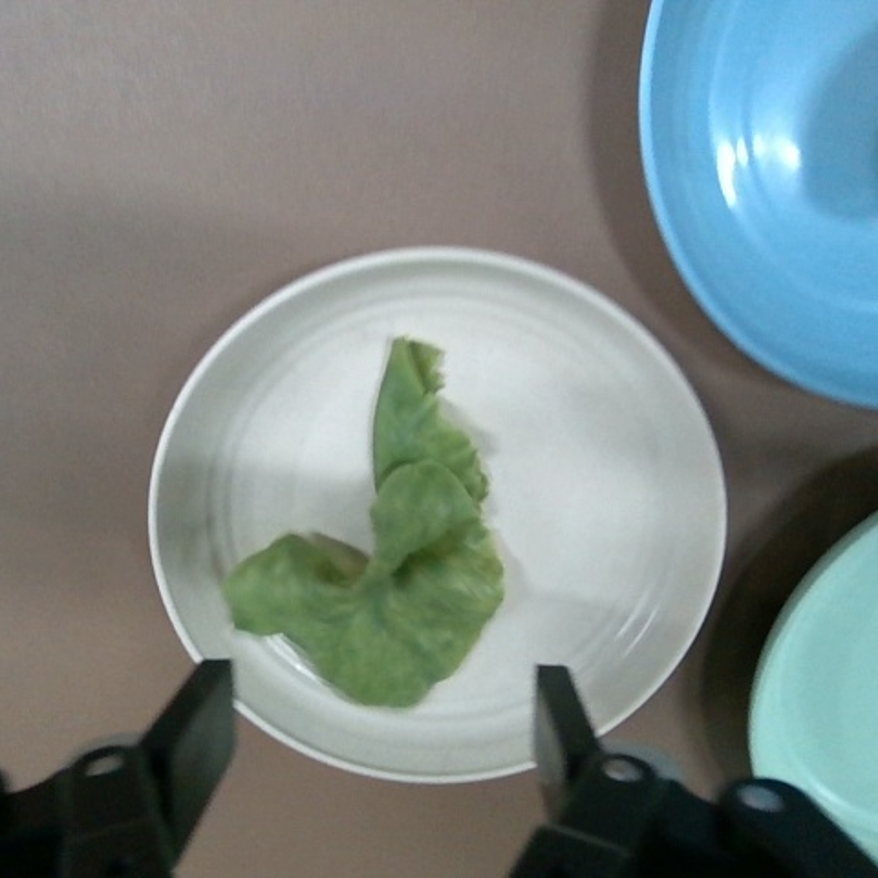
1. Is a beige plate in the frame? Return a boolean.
True
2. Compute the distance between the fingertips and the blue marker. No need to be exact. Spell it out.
No blue marker in view.
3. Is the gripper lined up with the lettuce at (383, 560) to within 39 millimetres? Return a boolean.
True
